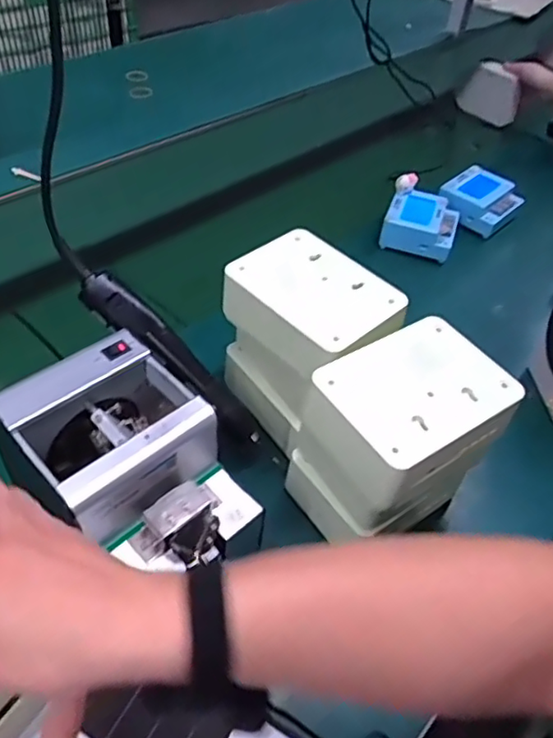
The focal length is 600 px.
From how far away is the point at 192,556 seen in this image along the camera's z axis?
439mm

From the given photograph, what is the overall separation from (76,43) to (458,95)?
3.953ft

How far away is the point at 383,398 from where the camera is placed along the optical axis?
440 mm

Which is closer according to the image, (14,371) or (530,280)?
(14,371)

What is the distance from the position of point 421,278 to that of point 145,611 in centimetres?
70.7

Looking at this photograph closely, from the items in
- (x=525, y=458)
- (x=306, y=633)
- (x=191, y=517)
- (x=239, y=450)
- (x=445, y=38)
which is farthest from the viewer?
(x=445, y=38)

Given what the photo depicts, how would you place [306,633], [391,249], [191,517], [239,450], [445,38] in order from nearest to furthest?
[306,633] < [191,517] < [239,450] < [391,249] < [445,38]

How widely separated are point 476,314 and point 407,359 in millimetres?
394

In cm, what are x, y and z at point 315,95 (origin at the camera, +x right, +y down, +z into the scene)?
(7.5, -53.4, 116.1)

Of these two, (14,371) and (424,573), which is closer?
(424,573)

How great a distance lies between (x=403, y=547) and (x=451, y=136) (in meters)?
1.092

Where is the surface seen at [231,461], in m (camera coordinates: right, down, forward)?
(-0.042, 0.085, 0.555)

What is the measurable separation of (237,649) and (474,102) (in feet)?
4.136

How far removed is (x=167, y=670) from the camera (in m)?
0.278

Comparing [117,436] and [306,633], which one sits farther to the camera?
[117,436]

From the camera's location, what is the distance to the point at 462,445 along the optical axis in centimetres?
44.9

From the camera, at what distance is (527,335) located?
0.730 m

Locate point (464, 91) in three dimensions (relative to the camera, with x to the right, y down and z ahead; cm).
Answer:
(39.8, -58.7, 126.4)

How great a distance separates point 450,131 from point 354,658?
113.7 cm

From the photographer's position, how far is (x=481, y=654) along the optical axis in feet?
0.999

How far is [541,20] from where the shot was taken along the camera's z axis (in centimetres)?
178.5

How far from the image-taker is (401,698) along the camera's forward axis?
309mm

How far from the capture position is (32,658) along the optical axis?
0.281 metres
